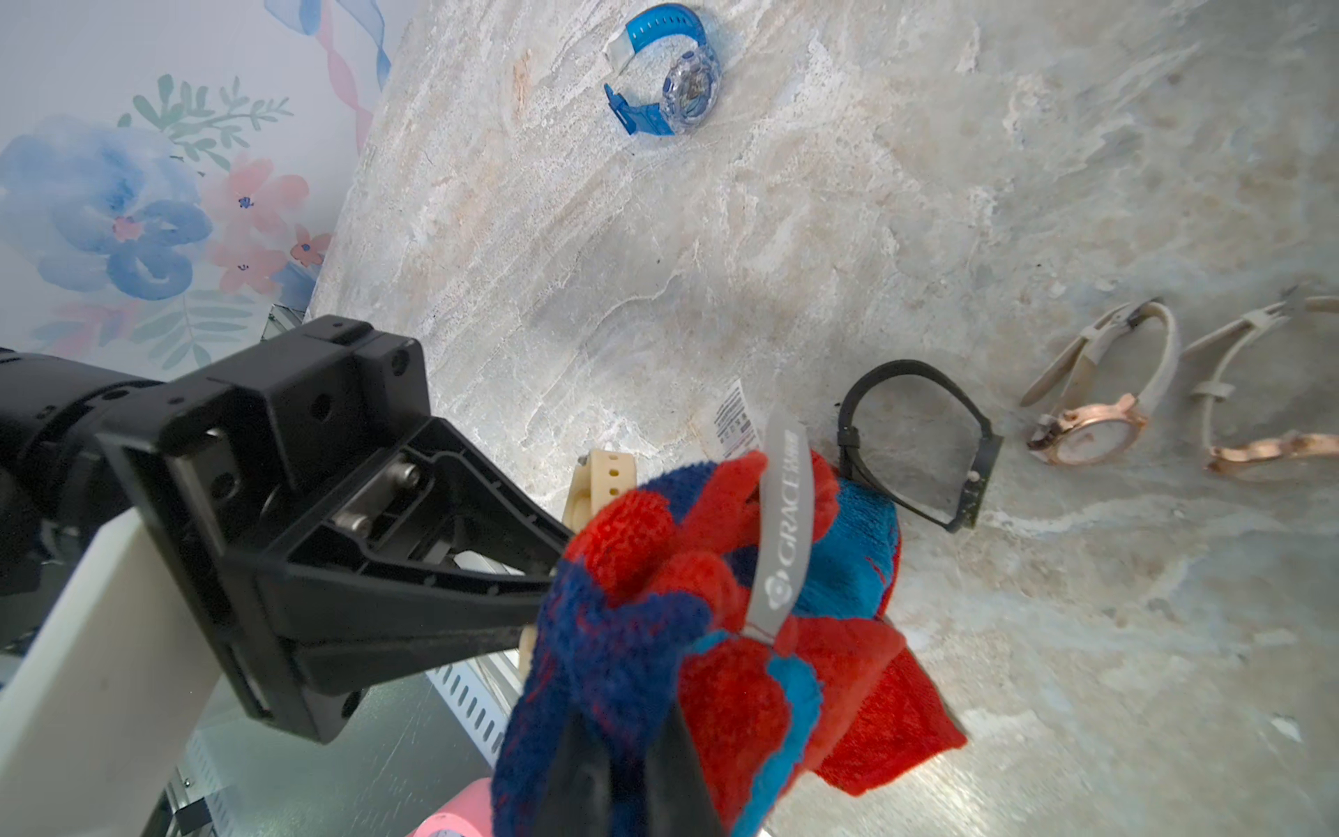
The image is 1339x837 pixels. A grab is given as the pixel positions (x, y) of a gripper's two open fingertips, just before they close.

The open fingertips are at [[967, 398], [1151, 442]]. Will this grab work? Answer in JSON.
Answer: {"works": false, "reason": "blocked"}

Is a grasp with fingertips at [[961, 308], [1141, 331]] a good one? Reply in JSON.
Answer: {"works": false, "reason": "finger_hits_object"}

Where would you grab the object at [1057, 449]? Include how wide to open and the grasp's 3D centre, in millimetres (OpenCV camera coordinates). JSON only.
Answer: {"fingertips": [[1017, 392], [1171, 436]], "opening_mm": 52, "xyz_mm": [192, -2, 200]}

